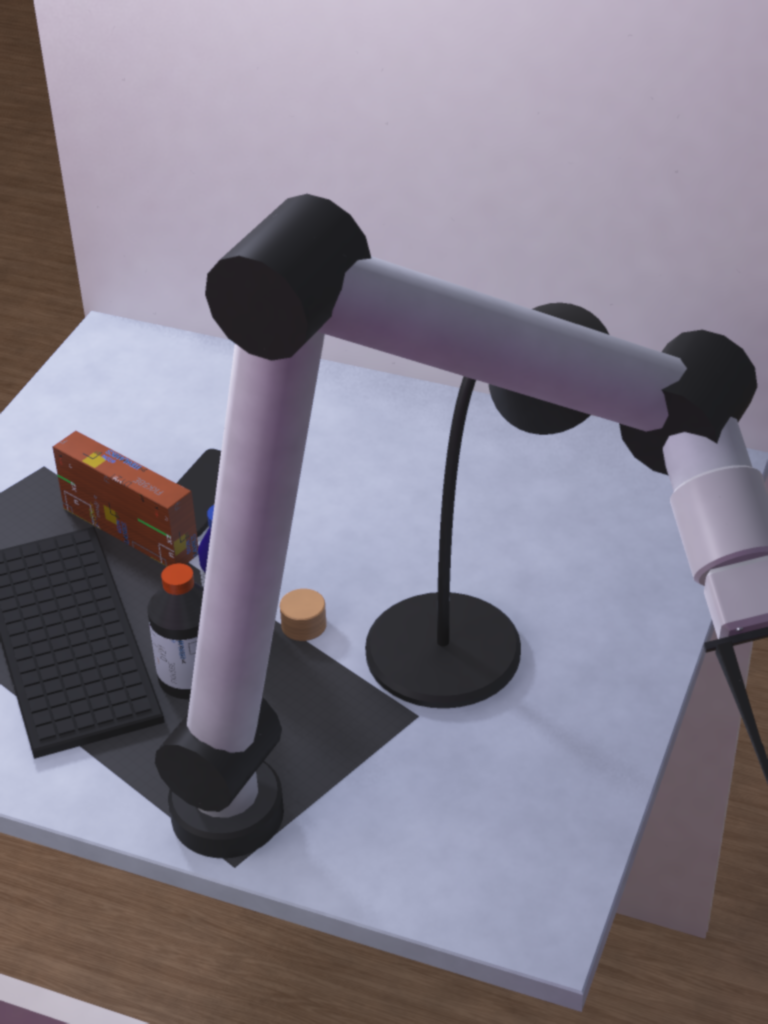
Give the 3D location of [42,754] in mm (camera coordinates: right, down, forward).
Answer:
(-329, 234, 1717)

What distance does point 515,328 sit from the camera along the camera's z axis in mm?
1260

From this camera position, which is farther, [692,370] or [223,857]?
[223,857]

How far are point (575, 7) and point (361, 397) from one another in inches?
21.92

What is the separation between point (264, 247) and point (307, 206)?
56 mm

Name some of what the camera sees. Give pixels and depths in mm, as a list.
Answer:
- cylinder (303, 614): 1815 mm
- keyboard (71, 645): 1816 mm

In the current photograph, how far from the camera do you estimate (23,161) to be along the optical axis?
4441 mm

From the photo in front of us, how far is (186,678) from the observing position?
175.4 cm

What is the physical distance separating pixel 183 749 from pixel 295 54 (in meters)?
0.812

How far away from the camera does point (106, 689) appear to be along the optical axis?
176.7cm

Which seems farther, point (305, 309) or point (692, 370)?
point (692, 370)

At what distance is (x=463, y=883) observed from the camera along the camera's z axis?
1596mm

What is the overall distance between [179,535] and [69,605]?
0.449ft

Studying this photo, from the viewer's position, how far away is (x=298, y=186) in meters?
2.053

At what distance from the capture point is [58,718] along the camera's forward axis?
1736 millimetres

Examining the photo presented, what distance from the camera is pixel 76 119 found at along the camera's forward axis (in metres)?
2.111

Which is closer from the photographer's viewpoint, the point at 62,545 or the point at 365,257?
the point at 365,257

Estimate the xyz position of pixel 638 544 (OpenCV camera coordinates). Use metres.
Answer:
(0.276, 0.035, 1.932)
